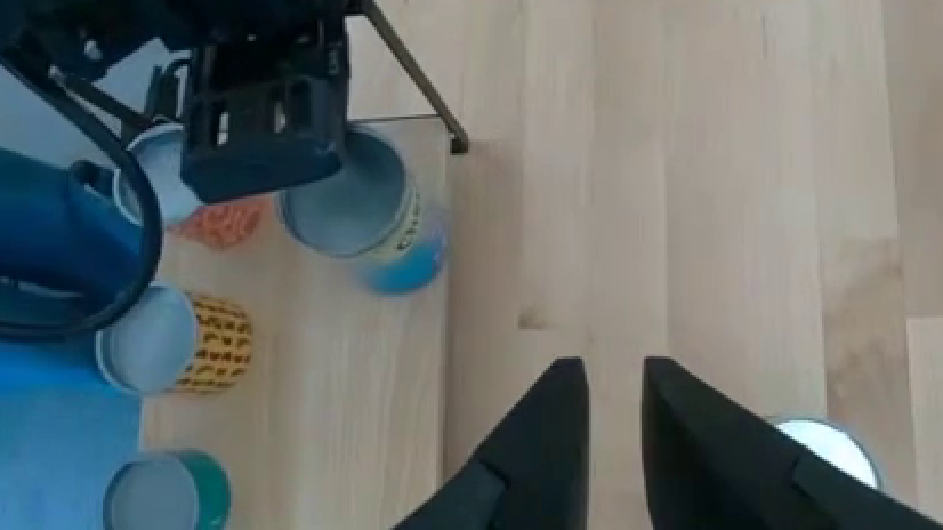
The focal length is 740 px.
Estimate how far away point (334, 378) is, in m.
0.449
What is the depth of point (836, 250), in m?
0.453
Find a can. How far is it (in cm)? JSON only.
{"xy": [167, 494], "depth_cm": 42.3}
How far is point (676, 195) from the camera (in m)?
0.477
